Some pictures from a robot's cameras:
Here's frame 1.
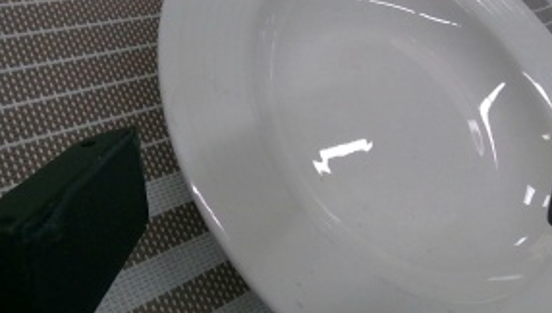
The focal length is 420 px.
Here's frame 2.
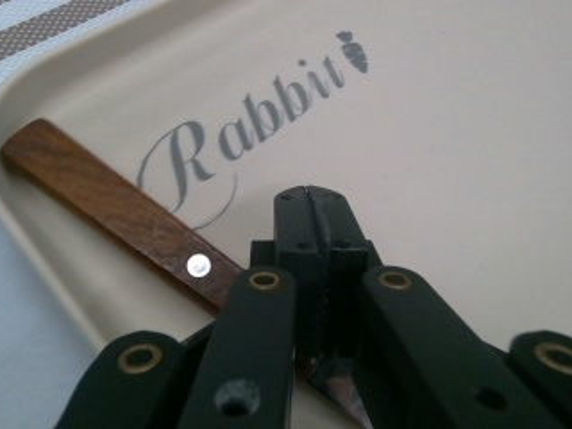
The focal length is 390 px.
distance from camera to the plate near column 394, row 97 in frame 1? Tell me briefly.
19.4 centimeters, roughly.
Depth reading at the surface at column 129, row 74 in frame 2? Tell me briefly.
Depth: 12.6 centimeters.
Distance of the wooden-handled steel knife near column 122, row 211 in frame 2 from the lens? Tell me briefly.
Around 10.0 centimeters.
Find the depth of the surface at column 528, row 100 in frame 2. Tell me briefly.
I'd say 15.3 centimeters.
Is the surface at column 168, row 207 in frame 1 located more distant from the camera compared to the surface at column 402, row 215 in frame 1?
No
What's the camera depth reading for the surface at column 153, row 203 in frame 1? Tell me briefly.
Roughly 13.7 centimeters.
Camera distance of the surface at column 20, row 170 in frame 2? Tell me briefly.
9.8 centimeters, roughly.
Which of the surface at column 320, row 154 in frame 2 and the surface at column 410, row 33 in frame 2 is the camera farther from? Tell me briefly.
The surface at column 410, row 33 in frame 2 is further away.
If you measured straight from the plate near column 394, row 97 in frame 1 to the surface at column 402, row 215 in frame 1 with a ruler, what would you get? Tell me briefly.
Approximately 5.8 centimeters.
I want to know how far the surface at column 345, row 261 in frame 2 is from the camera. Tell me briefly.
Looks like 7.7 centimeters.
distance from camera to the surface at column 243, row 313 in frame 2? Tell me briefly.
Depth: 6.3 centimeters.
